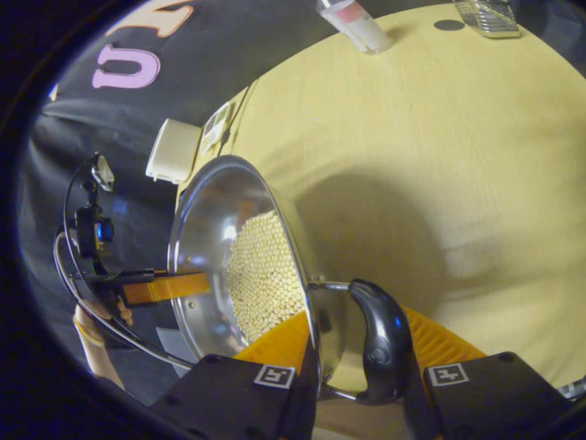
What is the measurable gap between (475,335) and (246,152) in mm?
533

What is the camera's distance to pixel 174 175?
2.416ft

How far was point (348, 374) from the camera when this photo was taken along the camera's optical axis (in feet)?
0.733

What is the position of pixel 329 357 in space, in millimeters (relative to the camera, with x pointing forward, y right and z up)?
(103, 14, -86)

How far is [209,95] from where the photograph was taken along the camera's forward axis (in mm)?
614

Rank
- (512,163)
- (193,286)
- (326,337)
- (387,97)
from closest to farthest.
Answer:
(326,337)
(512,163)
(387,97)
(193,286)

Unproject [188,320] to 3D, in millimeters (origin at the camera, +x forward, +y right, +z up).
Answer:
(270, -160, -155)

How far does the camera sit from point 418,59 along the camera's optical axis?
0.214 m

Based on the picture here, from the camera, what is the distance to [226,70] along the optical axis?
0.503m

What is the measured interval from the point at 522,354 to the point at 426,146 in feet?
0.924

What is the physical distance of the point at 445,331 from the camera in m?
0.082

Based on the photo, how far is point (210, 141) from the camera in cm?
64.1

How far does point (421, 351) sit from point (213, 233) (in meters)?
0.274

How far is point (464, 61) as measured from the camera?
6.42 inches

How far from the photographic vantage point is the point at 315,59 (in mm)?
384

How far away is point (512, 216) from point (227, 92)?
2.590 ft

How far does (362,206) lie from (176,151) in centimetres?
73.5

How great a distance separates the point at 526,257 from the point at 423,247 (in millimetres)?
107

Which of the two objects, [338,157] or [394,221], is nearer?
[394,221]

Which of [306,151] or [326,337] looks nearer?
[326,337]

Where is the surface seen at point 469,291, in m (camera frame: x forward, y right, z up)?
(0.156, 0.159, -0.081)

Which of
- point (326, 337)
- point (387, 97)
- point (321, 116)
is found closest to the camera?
point (326, 337)

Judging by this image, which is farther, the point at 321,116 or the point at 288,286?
the point at 321,116
